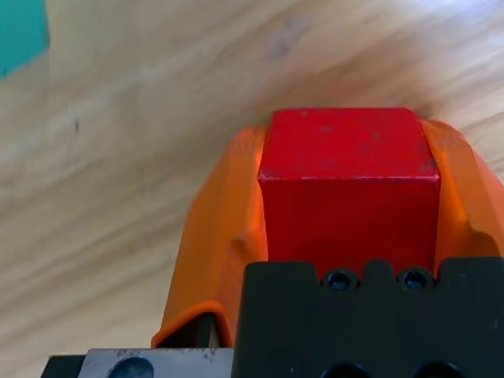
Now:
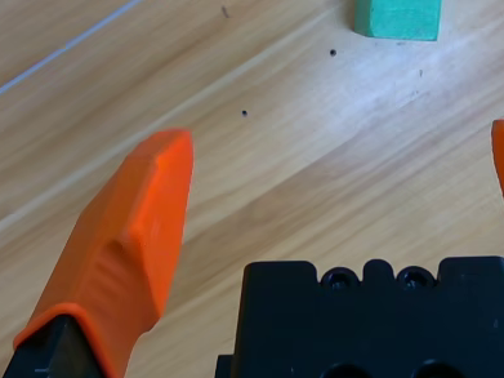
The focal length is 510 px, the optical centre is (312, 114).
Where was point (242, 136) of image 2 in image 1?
out of view
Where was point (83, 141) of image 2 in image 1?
out of view
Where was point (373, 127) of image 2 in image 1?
[8, 212]
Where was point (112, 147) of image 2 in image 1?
out of view
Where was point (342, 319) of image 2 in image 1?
on the gripper
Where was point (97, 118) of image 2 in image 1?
out of view
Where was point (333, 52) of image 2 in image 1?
out of view
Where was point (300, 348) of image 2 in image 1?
on the gripper
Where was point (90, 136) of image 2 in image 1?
out of view
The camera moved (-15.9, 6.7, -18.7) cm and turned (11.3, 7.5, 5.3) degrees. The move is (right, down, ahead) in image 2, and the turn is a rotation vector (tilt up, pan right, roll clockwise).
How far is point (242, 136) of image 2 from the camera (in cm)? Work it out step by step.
In image 1: out of view, so can't triangulate
Depth: about 32.5 cm
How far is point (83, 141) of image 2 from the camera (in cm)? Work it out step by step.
In image 1: out of view, so can't triangulate
Depth: about 31.5 cm
